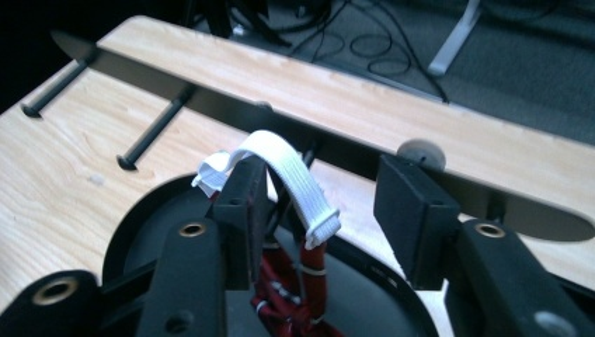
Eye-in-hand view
Query: The spot at pixel column 115, row 164 and the white strap near column 295, row 174: which one is nearer to the camera? Answer in a sentence.
Result: Between the spot at pixel column 115, row 164 and the white strap near column 295, row 174, the lens is nearest to the white strap near column 295, row 174.
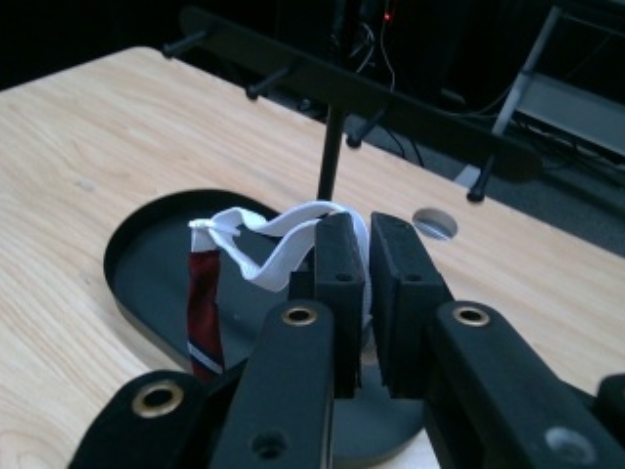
Query: The crossbar near column 352, row 92 and the spot at pixel column 452, row 167: which one is nearer to the camera? Answer in a sentence.
Result: Between the crossbar near column 352, row 92 and the spot at pixel column 452, row 167, the lens is nearest to the crossbar near column 352, row 92.
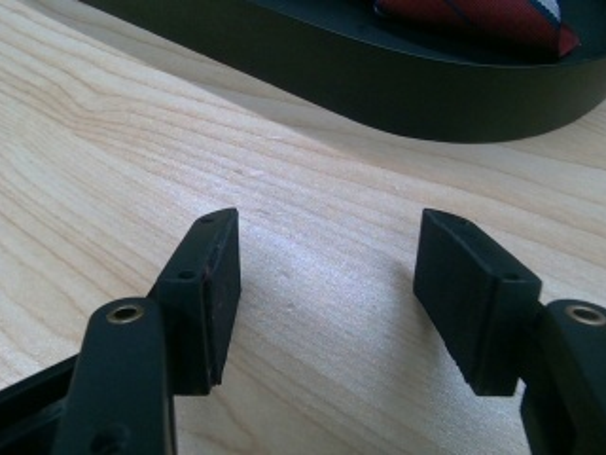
Query: The spot at pixel column 271, row 127 and the spot at pixel column 455, row 218: which one is nearer to the camera? Answer in a sentence.
Result: Between the spot at pixel column 271, row 127 and the spot at pixel column 455, row 218, the lens is nearest to the spot at pixel column 455, row 218.
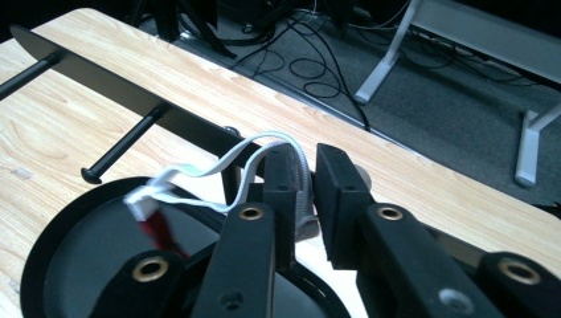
Query: The spot at pixel column 31, row 133 and the spot at pixel column 245, row 210: which one is nearer to the camera? Answer in a sentence.
Result: Between the spot at pixel column 31, row 133 and the spot at pixel column 245, row 210, the lens is nearest to the spot at pixel column 245, row 210.
